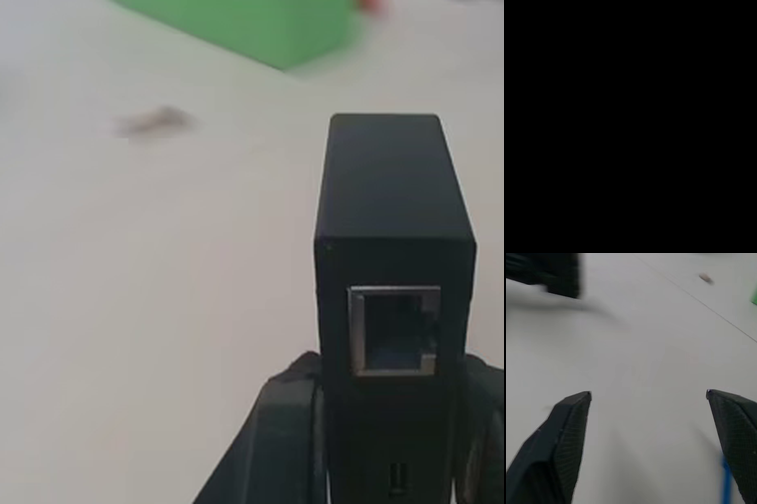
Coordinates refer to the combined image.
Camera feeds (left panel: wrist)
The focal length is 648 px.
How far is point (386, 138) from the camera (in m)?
0.10
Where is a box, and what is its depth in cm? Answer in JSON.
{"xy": [396, 256], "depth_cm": 7.8}
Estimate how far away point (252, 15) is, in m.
0.31
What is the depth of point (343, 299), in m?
0.08
